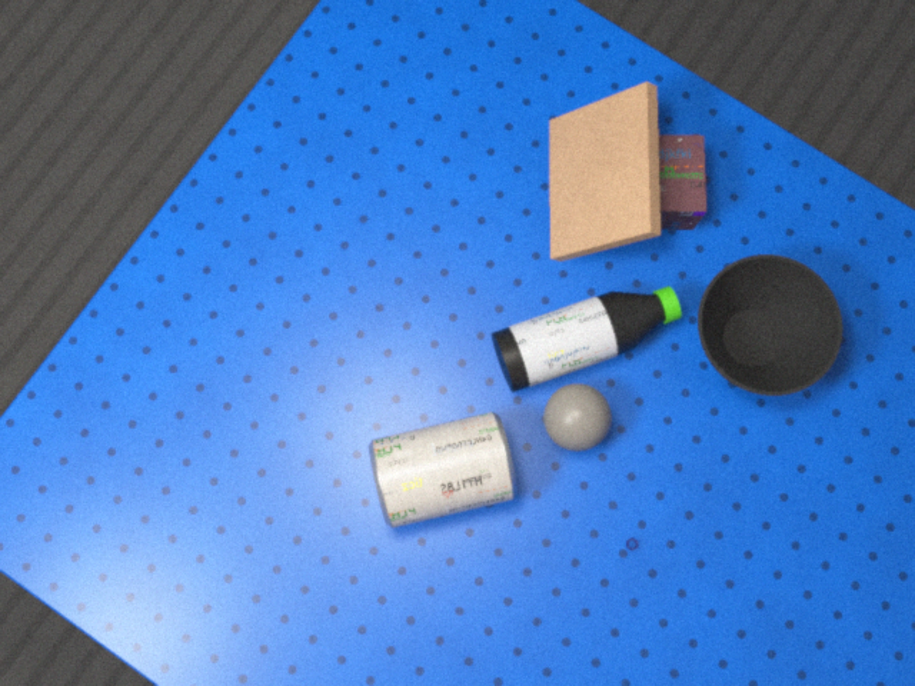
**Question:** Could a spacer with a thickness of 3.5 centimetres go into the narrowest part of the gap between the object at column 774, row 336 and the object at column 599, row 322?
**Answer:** No.

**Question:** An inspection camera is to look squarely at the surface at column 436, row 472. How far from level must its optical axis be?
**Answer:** Roughly 83 deg.

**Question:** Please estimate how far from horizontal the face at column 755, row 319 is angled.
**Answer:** Roughly 0 deg.

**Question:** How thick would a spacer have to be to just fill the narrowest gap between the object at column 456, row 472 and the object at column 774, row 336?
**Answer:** Roughly 17.6 centimetres.

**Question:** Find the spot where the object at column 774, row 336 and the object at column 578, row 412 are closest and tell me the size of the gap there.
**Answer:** Roughly 8.9 centimetres.

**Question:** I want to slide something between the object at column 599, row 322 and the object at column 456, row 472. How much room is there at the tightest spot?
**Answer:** Roughly 2.5 centimetres.

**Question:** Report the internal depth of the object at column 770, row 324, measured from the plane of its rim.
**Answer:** Roughly 5.6 centimetres.

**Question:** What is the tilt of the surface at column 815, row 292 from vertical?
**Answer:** Roughly 21 deg.

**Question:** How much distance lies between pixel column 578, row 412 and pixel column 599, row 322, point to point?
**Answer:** Roughly 7.8 centimetres.

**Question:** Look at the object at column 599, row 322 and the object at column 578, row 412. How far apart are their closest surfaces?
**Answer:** Roughly 1.0 centimetres.

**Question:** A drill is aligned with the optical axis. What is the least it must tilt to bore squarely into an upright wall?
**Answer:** Roughly 79 deg.

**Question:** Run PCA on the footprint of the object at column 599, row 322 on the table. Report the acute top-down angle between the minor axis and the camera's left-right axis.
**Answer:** Roughly 70 deg.

